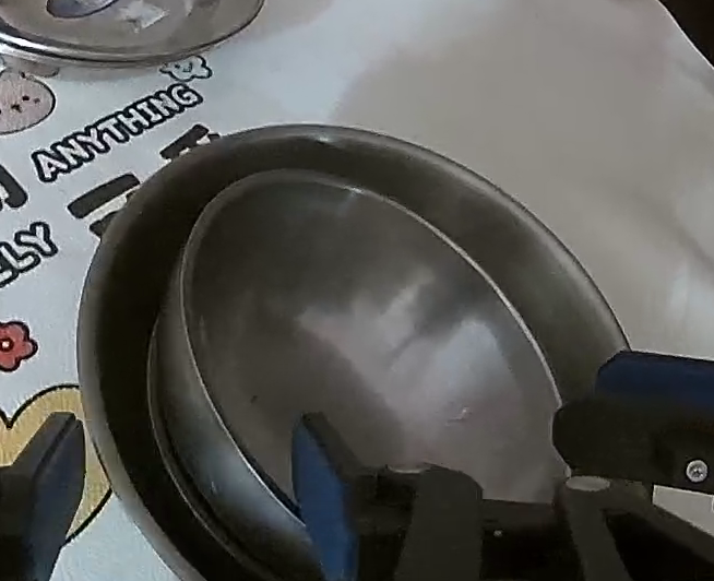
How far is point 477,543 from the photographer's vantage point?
0.299ft

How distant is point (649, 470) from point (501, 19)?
385 millimetres

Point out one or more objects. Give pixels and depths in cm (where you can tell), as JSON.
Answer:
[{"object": "small steel bowl", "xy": [353, 315]}, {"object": "larger steel bowl", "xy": [126, 273], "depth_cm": 18.7}]

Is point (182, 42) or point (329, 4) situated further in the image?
point (329, 4)

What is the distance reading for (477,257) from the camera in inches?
10.47

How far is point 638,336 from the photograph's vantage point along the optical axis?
37.4 centimetres

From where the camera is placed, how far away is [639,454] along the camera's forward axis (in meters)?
0.187

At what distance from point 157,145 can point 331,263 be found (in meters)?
0.129

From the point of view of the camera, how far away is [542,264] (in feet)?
0.848

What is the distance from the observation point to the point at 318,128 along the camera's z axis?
24.9 cm

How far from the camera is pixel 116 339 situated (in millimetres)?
177

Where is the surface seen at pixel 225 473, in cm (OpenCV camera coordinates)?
(-2.6, 3.7, 16.0)

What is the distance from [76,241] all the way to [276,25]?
0.600 feet

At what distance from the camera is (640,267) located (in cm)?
40.7

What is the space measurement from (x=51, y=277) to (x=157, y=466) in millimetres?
129

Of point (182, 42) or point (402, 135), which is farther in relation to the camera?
point (402, 135)

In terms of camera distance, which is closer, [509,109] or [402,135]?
[402,135]

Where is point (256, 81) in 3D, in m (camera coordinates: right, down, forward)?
(-0.046, -0.098, 0.372)
